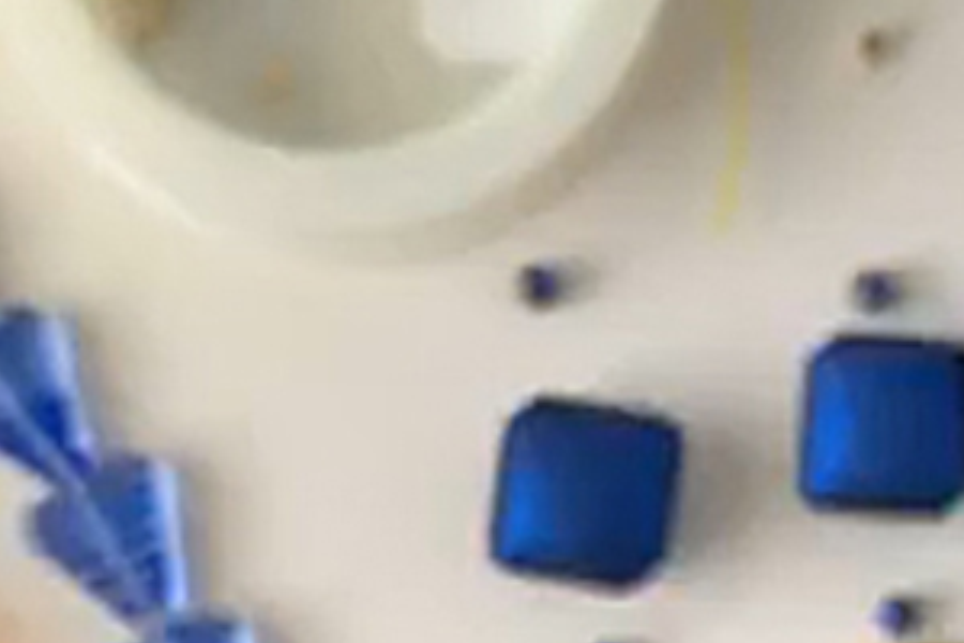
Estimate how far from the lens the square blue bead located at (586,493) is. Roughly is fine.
Roughly 0.44 meters.
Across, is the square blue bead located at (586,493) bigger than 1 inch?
No.
